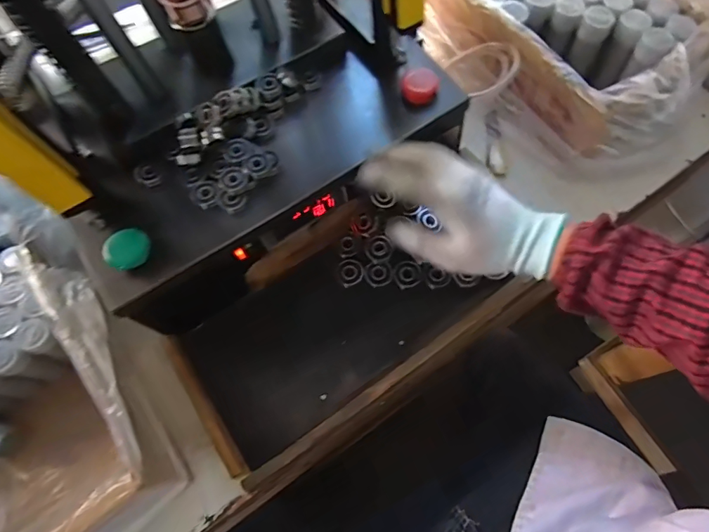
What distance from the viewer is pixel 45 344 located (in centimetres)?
44.7

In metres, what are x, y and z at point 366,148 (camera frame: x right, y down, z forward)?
(0.017, -0.140, 0.541)

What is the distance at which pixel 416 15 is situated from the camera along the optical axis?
396mm

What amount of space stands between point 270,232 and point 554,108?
0.353 m

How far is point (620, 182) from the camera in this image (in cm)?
58.3

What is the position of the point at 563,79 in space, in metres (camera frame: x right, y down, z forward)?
(0.227, -0.201, 0.464)

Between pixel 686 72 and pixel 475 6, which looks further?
pixel 475 6

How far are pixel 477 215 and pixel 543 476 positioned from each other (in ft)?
0.963

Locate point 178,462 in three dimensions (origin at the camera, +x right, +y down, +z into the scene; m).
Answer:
(-0.162, 0.184, 0.441)

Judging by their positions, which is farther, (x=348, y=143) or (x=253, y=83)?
(x=348, y=143)

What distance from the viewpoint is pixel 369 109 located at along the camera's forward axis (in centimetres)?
51.8

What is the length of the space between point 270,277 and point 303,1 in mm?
284

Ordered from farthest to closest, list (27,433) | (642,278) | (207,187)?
(27,433) > (207,187) > (642,278)

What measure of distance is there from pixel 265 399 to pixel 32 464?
0.225m

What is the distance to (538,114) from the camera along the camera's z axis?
53.9cm

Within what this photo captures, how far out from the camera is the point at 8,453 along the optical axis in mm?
478

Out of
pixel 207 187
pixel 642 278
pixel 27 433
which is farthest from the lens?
pixel 27 433

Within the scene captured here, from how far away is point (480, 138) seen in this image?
582 mm

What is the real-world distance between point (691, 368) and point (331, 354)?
363mm

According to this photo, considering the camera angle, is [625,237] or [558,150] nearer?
[625,237]

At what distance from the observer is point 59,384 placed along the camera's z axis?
483 mm

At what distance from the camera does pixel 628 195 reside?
58.3cm

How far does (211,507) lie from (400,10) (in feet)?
1.622
